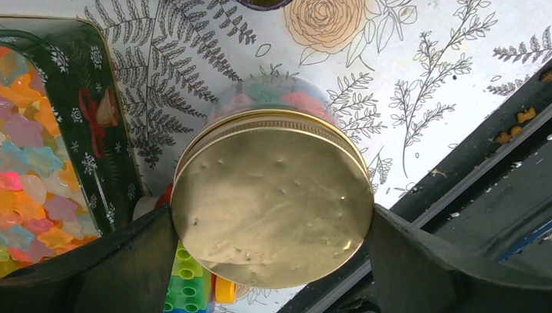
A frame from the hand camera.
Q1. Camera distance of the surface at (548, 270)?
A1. 247 millimeters

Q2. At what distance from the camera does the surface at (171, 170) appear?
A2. 212 millimeters

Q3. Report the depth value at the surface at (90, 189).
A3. 158 millimeters

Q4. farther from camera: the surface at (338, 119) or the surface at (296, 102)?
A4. the surface at (338, 119)

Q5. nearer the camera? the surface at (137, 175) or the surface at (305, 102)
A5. the surface at (305, 102)

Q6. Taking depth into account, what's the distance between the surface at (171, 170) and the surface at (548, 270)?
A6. 289 millimeters

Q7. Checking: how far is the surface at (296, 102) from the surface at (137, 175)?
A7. 124 millimeters

